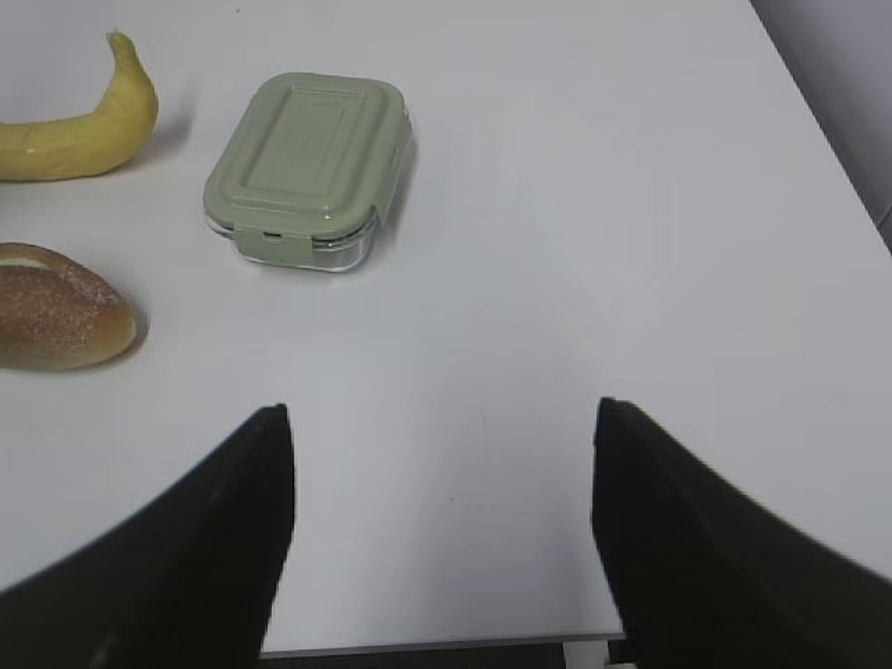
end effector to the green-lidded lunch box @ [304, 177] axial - 30 centimetres
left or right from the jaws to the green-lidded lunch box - left
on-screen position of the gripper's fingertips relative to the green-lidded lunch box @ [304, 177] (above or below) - below
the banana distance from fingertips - 45 centimetres
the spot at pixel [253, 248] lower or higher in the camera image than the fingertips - higher
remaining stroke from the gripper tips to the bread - 23 centimetres
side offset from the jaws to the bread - 19 centimetres left
